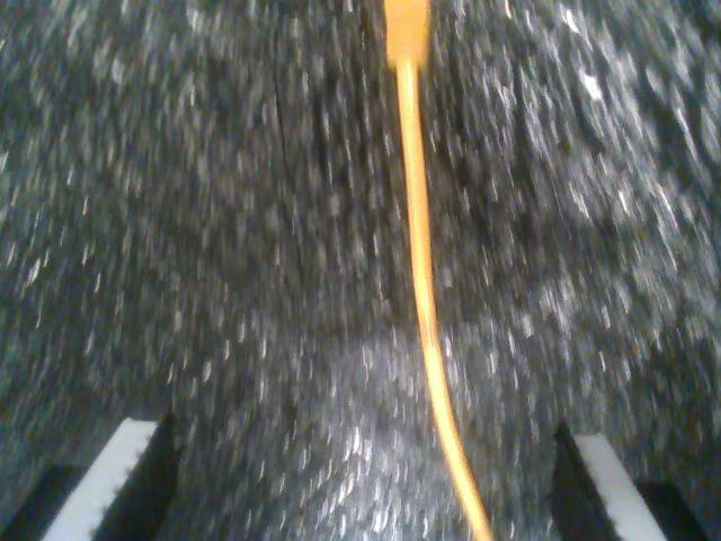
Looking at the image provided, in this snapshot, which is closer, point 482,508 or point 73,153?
point 73,153

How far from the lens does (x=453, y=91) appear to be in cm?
20.9

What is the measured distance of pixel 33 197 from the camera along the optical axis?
0.709 feet

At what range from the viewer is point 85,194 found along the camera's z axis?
0.708 feet

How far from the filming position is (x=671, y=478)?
0.241 meters

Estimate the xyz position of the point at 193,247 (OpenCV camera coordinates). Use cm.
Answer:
(-5.6, -0.7, 22.0)

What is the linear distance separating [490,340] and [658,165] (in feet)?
0.249

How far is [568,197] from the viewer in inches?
8.52

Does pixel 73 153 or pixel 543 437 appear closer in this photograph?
pixel 73 153

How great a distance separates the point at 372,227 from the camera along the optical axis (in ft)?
0.717

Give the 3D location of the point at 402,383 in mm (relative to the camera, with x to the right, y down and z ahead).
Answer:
(11, 39, 231)

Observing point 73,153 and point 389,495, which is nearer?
point 73,153

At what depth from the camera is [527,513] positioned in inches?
9.57

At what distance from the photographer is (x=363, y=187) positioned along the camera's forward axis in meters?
0.216

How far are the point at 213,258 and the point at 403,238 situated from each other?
0.062m

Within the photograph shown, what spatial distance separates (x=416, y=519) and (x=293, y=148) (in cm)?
13.5
